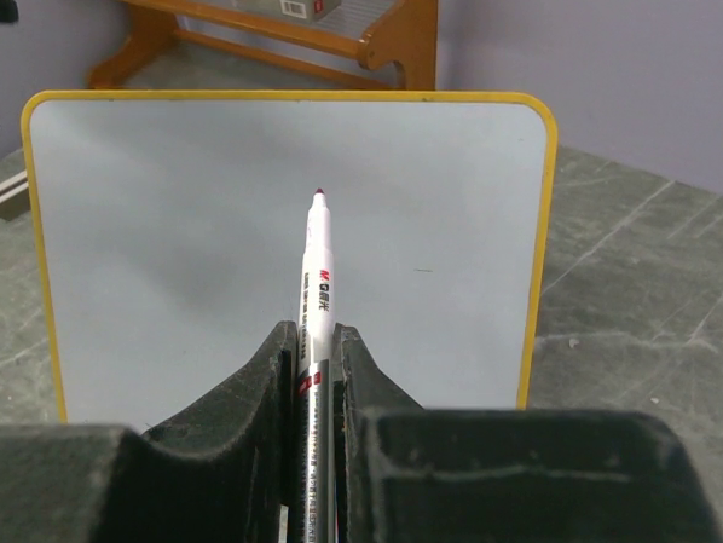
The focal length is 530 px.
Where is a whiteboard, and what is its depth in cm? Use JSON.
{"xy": [175, 175], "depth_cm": 34.0}
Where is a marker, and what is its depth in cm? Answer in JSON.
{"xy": [311, 512], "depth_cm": 10.9}
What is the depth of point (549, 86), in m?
0.601
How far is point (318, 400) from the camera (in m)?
0.128
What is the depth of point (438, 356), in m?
0.341
